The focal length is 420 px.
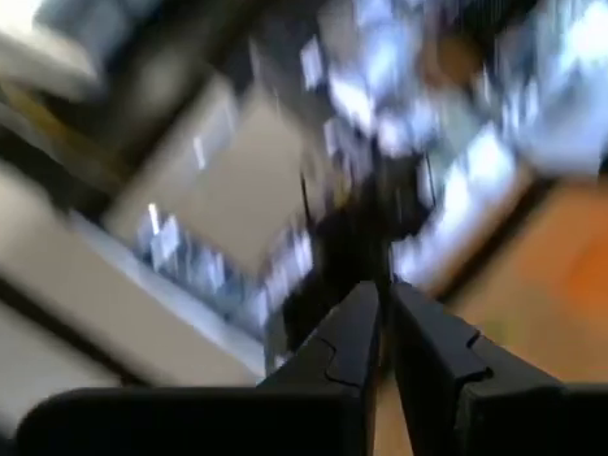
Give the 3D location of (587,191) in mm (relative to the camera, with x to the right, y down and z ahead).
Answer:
(426, -54, 588)

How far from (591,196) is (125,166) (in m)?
3.34

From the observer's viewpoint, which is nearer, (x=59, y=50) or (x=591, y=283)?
(x=591, y=283)

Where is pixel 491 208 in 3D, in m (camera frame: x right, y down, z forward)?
(0.362, -0.037, 0.778)

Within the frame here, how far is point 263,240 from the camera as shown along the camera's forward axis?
3372mm

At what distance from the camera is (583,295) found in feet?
1.54

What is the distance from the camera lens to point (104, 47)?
3238 millimetres

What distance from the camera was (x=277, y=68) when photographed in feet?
10.56

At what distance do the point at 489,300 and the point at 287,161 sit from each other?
2783mm

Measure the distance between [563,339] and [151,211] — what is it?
10.813 ft

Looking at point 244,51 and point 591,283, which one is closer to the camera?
point 591,283

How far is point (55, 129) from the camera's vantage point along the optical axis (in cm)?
334.0

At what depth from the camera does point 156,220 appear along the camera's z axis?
11.146ft

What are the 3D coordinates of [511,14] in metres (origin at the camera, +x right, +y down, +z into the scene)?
(1.070, -1.103, 2.058)

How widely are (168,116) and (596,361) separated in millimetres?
3343

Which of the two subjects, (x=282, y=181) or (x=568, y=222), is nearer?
(x=568, y=222)

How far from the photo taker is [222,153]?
3311mm

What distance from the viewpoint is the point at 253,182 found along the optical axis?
10.888ft

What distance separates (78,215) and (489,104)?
3.19m

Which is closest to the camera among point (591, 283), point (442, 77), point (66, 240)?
point (591, 283)

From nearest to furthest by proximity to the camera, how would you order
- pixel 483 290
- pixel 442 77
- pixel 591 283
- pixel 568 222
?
pixel 591 283 < pixel 568 222 < pixel 483 290 < pixel 442 77

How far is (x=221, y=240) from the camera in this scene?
3.37 meters

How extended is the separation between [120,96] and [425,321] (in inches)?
144.01
